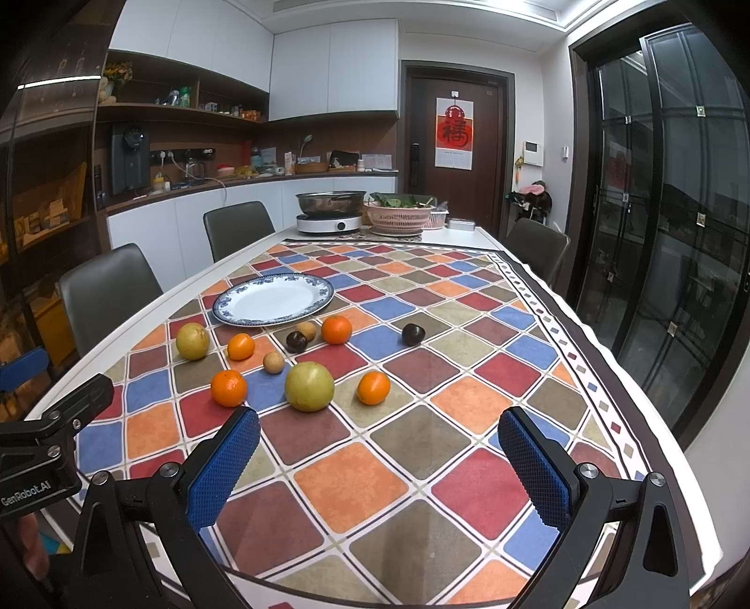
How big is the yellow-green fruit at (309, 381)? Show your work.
True span ≈ 4.6 cm
Endpoints: (309, 361), (309, 411)
Span in the image = 411 - 361 = 50 px
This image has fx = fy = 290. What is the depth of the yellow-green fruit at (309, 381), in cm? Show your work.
Distance = focal length * true span / span in the image = 290 * 4.6 / 50 = 26.7 cm
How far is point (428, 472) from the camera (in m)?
0.208
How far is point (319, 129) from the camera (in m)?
1.978
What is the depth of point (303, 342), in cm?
34.7
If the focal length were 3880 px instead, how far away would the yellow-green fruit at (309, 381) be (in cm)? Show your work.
Distance = focal length * true span / span in the image = 3880 * 4.6 / 50 = 357.0 cm
